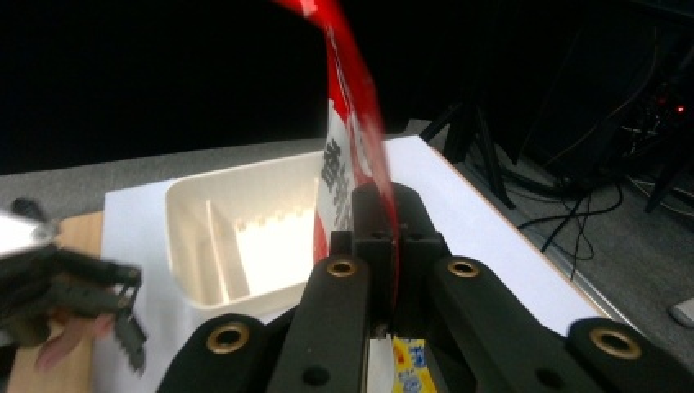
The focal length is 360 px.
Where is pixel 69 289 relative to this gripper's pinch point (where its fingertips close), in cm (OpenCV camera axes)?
(-19.0, 5.5, 11.9)

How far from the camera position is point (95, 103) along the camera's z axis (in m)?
1.07

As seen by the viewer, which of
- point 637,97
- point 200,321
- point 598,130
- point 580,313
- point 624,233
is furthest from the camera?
point 624,233

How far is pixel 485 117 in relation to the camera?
1442 millimetres

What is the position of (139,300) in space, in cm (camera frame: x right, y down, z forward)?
(-21.6, 10.9, 37.0)

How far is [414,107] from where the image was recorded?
57.71 inches

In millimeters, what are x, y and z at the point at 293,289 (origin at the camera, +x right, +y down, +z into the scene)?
(-50, 90, 342)

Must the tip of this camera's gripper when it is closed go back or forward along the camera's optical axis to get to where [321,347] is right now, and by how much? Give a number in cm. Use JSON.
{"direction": "back", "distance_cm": 6.0}

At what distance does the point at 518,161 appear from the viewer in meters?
1.62

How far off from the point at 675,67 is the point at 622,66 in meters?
0.58

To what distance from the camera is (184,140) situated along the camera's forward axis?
1256mm

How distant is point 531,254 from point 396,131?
1.13 metres

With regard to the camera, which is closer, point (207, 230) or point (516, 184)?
point (207, 230)

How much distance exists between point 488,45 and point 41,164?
157.0 centimetres

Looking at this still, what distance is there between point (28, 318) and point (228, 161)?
4.631 ft

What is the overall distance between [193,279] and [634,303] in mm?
1348

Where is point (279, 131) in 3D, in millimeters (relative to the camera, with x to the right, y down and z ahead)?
(-255, -243, 1355)

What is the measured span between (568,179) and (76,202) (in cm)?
195.4

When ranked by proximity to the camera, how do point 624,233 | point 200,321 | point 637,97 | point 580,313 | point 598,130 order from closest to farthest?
point 200,321
point 580,313
point 637,97
point 598,130
point 624,233

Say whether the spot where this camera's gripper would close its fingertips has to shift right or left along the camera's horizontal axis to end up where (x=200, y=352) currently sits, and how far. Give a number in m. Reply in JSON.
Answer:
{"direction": "left", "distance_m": 0.031}

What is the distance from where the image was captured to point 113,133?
115.5cm

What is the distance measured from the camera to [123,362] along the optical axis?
324 millimetres

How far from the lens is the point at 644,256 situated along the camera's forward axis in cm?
128.4

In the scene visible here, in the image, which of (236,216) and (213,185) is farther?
(236,216)

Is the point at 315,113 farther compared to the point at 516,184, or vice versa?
the point at 516,184

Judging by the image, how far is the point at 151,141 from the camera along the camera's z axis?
1218 mm

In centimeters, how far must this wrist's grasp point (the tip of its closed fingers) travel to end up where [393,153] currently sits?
49.7
